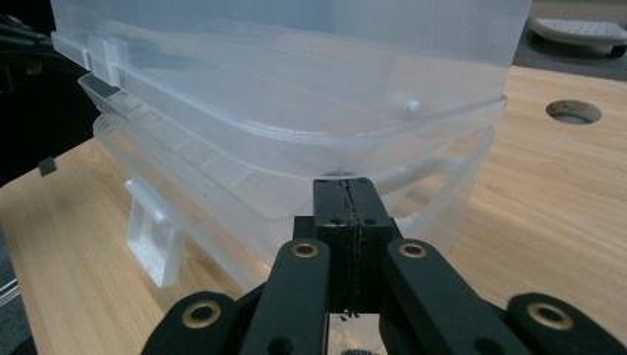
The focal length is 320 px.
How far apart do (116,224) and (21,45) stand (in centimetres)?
18.7

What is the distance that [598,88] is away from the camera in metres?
0.37

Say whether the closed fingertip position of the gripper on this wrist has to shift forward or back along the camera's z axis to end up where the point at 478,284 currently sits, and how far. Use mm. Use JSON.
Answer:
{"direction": "forward", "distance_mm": 122}

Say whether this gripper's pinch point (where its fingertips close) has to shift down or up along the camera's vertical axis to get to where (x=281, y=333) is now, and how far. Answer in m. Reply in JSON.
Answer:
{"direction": "down", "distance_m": 0.018}

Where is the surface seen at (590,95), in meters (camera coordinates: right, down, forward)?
(0.320, -0.094, 0.368)

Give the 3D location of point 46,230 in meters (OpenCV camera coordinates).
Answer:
(-0.308, 0.061, 0.369)

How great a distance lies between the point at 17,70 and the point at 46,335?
0.740ft

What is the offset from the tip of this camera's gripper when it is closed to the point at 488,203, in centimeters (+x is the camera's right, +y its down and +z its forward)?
(14.8, 1.7, 17.3)

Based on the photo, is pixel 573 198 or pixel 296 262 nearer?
pixel 296 262

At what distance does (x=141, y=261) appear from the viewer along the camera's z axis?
9.35 inches

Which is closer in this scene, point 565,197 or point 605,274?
point 605,274

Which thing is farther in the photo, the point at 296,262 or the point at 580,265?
the point at 580,265

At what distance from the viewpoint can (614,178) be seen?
0.28m

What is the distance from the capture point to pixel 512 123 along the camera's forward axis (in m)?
0.36

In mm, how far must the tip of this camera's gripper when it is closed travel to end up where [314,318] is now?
62

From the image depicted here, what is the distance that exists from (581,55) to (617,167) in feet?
5.30

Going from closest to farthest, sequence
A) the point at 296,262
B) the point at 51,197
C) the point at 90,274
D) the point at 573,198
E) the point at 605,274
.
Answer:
the point at 296,262 → the point at 605,274 → the point at 573,198 → the point at 90,274 → the point at 51,197

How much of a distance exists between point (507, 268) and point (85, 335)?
339 mm

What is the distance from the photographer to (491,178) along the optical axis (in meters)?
0.31

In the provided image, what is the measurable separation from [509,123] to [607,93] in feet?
0.39

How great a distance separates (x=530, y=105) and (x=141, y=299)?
18.00 inches

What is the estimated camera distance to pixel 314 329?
52 mm

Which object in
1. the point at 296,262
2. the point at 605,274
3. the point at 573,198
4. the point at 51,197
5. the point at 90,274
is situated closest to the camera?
the point at 296,262

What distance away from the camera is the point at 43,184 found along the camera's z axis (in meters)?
0.44

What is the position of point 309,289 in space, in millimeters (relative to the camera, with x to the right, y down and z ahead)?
(-1, 21, 61)

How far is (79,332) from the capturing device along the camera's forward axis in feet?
0.87

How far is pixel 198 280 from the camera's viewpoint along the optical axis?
280 mm
